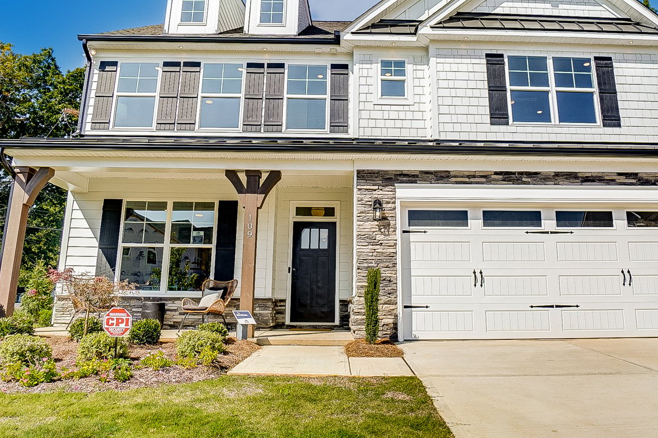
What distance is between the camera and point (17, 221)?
9903 mm

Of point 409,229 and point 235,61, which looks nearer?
point 409,229

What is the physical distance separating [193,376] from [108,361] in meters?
1.22

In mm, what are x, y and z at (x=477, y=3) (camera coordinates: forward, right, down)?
(11355, 3639, -5271)

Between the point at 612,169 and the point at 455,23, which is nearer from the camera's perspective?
the point at 612,169

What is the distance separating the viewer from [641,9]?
1076cm

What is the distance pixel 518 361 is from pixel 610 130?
6.35 meters

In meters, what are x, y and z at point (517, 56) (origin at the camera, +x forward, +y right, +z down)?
(10.76, 4.37, -3.77)

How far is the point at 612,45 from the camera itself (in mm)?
10580

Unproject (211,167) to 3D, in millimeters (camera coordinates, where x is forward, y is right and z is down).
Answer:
(9714, -2240, -1024)

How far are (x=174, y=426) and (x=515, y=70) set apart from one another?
32.5ft

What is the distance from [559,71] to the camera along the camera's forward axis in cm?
1058

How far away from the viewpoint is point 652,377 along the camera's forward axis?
5.73m

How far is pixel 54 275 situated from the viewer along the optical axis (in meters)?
10.3

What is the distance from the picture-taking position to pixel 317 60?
11902mm

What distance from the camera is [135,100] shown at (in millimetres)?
12174

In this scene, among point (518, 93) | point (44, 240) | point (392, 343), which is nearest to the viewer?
point (392, 343)

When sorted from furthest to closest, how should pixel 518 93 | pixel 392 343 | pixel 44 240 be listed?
pixel 44 240, pixel 518 93, pixel 392 343

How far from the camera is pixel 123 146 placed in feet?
31.5

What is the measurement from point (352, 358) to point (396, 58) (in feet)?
23.7

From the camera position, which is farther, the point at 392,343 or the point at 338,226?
the point at 338,226

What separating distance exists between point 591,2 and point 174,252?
11675mm

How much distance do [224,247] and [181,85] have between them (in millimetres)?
4117
